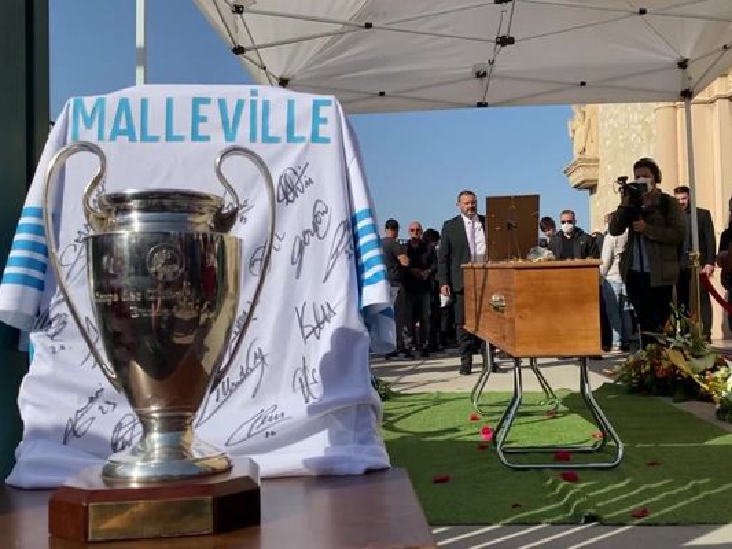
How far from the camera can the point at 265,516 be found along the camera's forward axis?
42.2 inches

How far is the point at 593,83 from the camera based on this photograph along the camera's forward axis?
754 cm

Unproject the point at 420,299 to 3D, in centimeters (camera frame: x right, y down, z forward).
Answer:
(71, 33, 1054)

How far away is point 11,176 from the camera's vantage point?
5.09 feet

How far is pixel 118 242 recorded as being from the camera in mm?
1035

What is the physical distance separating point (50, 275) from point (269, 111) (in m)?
0.54

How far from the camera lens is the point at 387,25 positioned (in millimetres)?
6572

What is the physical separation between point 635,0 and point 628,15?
0.12 metres

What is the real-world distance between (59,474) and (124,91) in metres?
0.77

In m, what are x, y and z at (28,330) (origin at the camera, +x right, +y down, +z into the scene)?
(-0.62, 0.10, 1.51)

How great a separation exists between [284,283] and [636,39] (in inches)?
244

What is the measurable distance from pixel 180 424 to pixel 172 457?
0.19ft

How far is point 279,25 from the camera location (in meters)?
6.67

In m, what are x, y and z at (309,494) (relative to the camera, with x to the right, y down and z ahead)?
(-0.08, 0.32, 1.21)

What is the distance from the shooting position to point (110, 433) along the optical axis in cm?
153

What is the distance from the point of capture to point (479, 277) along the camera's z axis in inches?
197

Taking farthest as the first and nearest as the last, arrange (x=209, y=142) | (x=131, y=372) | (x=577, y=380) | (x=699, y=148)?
1. (x=699, y=148)
2. (x=577, y=380)
3. (x=209, y=142)
4. (x=131, y=372)

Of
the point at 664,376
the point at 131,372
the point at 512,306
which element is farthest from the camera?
the point at 664,376

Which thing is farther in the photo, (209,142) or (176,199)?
(209,142)

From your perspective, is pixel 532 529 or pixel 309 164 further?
pixel 532 529

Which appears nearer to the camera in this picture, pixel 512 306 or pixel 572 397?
pixel 512 306

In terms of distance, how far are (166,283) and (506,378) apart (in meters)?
7.19

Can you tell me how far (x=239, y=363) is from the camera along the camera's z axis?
161cm
